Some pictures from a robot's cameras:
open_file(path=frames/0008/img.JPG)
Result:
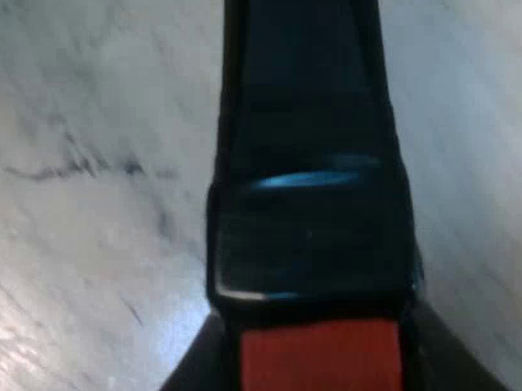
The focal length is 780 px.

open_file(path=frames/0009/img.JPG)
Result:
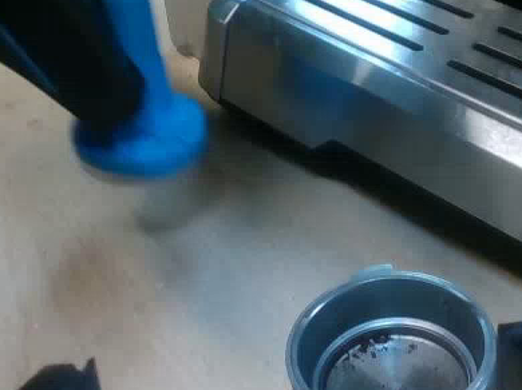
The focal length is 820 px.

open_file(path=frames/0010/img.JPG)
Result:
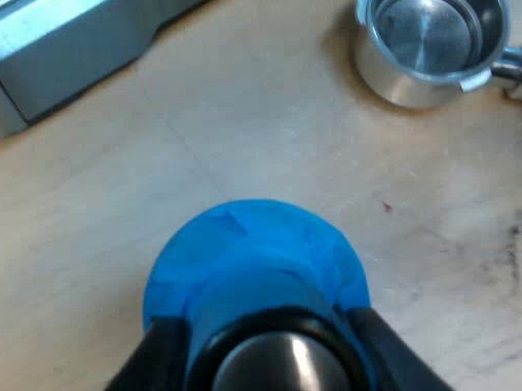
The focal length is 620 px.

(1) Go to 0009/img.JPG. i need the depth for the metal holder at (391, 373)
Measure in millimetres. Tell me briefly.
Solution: Around 248 mm.
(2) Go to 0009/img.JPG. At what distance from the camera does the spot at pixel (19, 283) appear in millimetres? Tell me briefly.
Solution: Roughly 314 mm.
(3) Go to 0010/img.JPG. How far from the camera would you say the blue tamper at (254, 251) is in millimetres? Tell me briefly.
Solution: The camera is 121 mm from the blue tamper at (254, 251).
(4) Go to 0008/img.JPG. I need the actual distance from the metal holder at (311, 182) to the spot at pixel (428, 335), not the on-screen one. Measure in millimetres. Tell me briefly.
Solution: Around 23 mm.
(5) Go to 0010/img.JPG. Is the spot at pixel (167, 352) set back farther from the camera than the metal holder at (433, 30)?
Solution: No.
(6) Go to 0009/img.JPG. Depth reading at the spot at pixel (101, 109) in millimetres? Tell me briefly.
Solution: It's 286 mm away.
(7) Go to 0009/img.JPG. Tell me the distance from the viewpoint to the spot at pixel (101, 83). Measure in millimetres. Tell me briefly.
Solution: 277 mm, roughly.
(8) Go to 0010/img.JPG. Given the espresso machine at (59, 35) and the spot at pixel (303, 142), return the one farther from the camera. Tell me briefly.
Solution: The farther one is the spot at pixel (303, 142).
